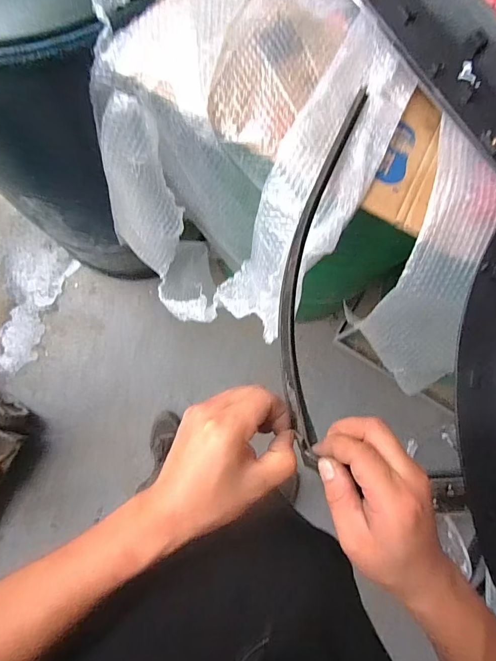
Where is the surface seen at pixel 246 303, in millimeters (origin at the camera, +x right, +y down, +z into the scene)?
(0, -43, 625)

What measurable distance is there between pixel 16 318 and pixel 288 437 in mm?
1328

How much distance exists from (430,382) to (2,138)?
2.875 feet

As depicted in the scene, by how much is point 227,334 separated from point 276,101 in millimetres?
903

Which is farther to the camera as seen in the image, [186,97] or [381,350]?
[381,350]

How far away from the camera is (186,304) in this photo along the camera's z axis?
74.1cm

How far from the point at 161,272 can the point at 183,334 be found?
0.521 meters

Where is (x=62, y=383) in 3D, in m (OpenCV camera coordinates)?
(-0.610, 0.179, 1.307)

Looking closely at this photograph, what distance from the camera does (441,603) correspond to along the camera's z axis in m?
0.243

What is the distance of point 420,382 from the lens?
0.658 metres

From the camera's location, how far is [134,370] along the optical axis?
1332mm

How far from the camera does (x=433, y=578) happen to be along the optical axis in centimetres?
24.3

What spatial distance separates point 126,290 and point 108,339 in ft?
0.584

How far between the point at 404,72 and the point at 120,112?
38.5 cm

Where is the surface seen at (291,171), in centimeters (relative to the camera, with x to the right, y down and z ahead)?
(5.8, -20.6, 50.1)

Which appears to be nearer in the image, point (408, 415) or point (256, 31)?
point (256, 31)

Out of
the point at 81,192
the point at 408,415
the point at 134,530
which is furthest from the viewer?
the point at 408,415

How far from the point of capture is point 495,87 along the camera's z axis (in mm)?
494

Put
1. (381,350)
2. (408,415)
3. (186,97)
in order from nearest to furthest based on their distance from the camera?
(186,97) → (381,350) → (408,415)

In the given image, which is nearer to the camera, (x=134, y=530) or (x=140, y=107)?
(x=134, y=530)

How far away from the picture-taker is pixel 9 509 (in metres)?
1.233

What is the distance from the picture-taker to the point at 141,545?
24.9cm

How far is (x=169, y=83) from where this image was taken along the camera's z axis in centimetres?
49.2
